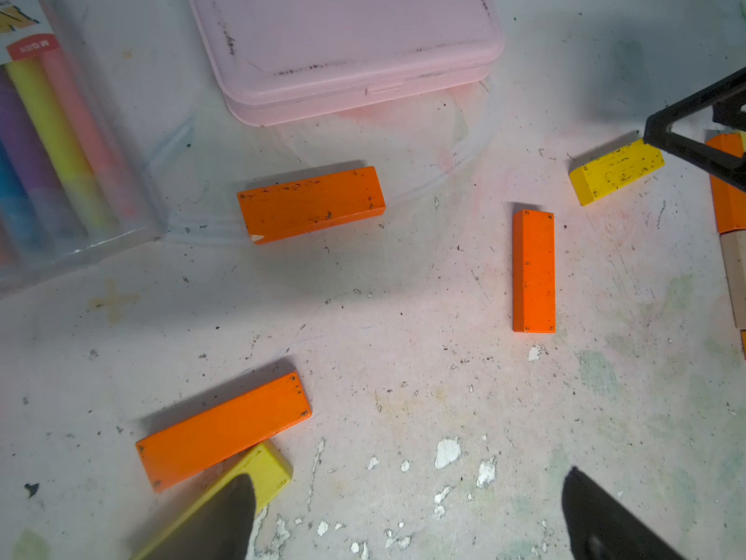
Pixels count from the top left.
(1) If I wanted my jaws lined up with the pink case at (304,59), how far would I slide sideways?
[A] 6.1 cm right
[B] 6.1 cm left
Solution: B
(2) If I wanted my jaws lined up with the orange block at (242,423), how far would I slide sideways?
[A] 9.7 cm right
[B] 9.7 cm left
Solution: B
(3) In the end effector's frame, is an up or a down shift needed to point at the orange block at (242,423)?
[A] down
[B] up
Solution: A
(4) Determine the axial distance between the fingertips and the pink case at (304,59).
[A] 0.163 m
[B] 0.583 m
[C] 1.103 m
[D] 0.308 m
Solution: A
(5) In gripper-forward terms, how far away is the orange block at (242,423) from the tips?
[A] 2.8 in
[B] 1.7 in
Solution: A
